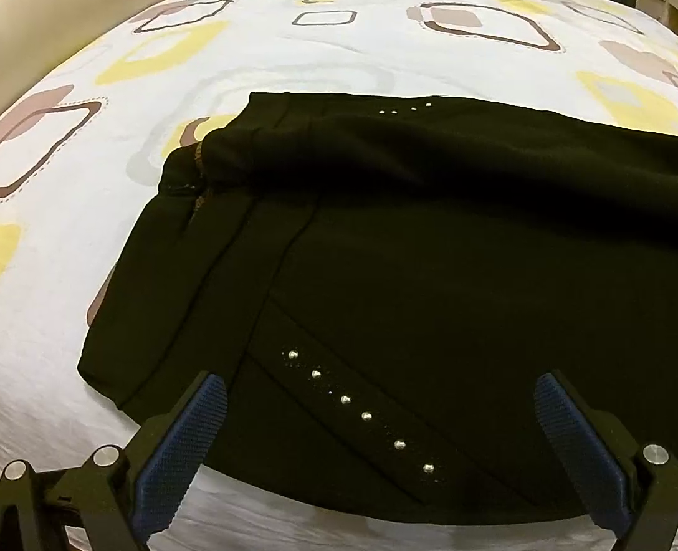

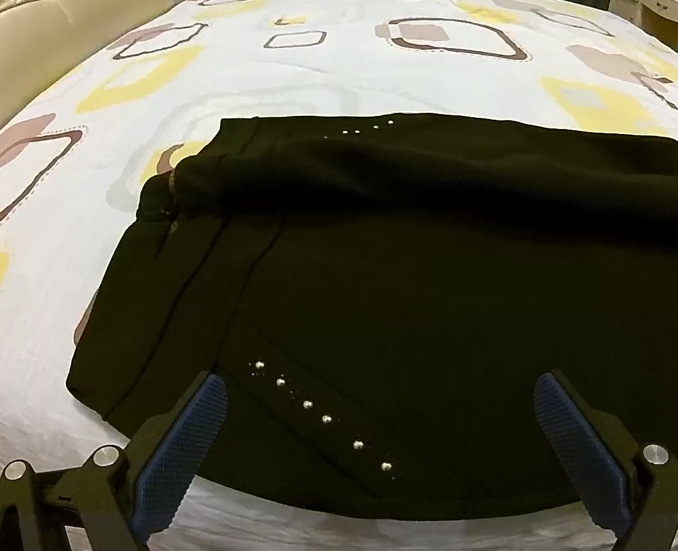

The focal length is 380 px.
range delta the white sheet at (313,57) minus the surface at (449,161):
11.0 inches
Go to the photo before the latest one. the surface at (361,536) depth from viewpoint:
5.2 inches
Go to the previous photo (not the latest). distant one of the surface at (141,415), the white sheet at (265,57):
the white sheet at (265,57)
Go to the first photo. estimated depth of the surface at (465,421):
5.9 inches
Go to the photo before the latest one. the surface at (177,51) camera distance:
20.6 inches
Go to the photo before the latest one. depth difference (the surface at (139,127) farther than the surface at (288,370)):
7.4 inches
